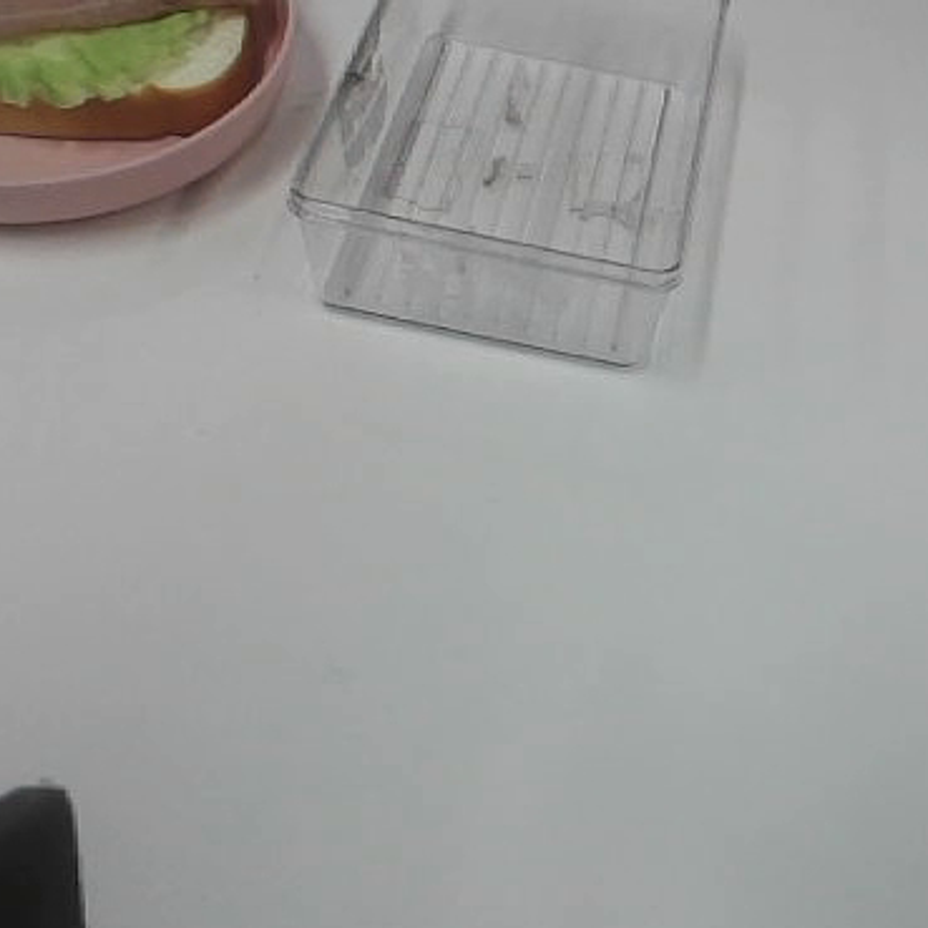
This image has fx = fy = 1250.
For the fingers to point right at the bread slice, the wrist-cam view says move up.
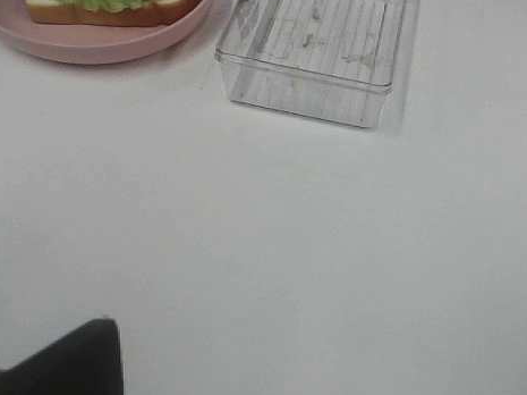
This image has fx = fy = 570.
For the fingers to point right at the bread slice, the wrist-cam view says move up.
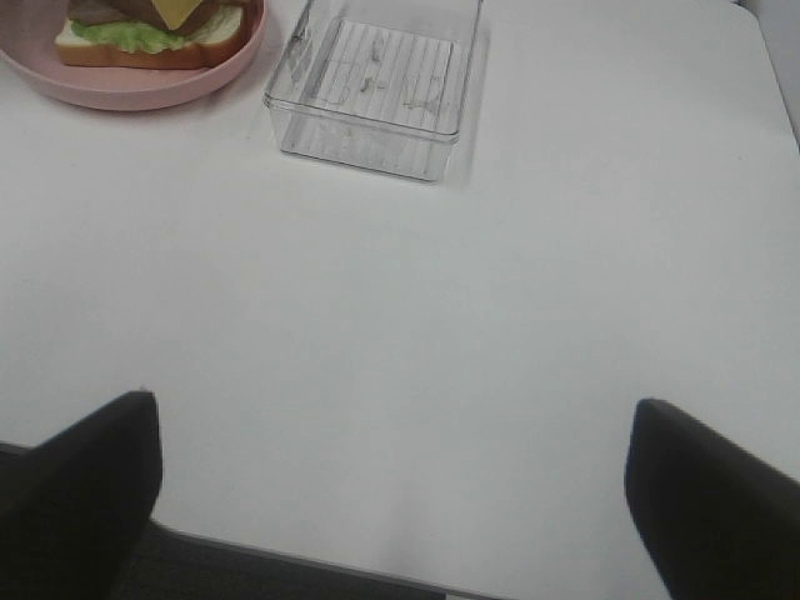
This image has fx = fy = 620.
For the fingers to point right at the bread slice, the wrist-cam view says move up.
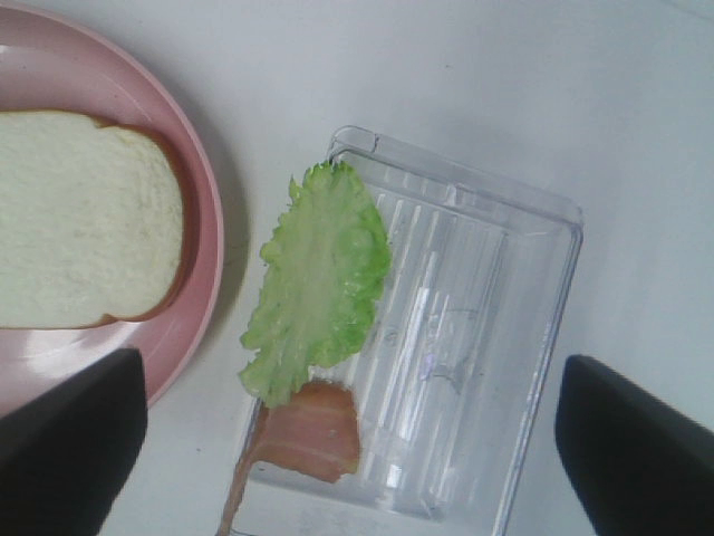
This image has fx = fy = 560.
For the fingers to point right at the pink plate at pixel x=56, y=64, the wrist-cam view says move up.
